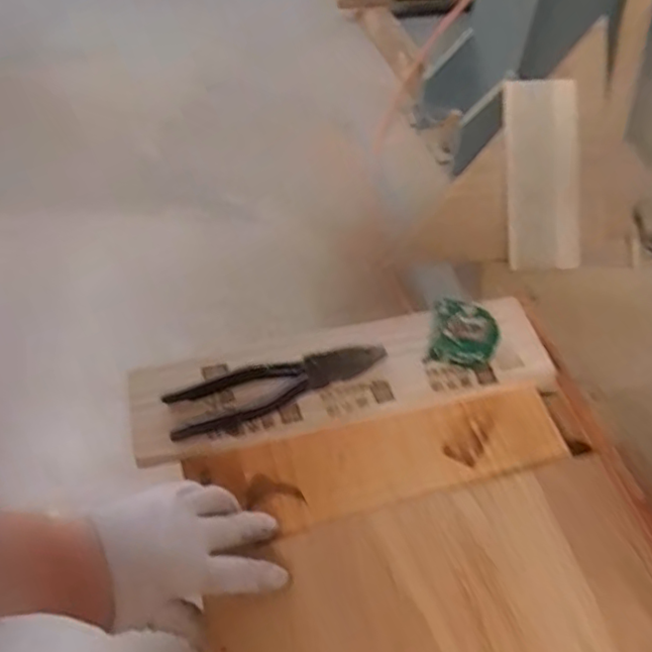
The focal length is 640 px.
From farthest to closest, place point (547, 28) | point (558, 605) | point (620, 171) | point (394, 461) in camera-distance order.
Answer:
point (620, 171) → point (547, 28) → point (394, 461) → point (558, 605)

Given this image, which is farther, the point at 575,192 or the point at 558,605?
the point at 575,192

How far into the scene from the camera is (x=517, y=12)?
3.916 ft

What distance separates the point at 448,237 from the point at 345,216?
0.292 meters

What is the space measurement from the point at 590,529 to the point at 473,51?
3.603 feet

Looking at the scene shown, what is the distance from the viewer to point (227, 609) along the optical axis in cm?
45.1

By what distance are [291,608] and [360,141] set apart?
125.9cm

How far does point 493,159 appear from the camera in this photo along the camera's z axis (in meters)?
1.265

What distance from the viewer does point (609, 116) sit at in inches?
52.46

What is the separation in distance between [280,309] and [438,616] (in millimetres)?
954

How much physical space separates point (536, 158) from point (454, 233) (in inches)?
8.28

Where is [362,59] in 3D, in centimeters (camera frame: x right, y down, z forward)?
(10.1, -73.3, 176.8)

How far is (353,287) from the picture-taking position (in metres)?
1.350

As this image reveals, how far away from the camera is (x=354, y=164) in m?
1.542

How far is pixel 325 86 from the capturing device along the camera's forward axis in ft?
5.937

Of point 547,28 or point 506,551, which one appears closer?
point 506,551

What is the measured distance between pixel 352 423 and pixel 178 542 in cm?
17.5

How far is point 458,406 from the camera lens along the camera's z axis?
0.556 m

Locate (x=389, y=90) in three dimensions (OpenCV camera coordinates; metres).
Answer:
(0.174, -0.649, 1.773)

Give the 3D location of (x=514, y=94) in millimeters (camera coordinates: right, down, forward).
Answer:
(366, -451, 1253)

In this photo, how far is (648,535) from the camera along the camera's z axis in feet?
1.592

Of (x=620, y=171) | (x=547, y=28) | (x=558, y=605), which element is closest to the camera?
(x=558, y=605)

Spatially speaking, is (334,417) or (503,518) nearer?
(503,518)
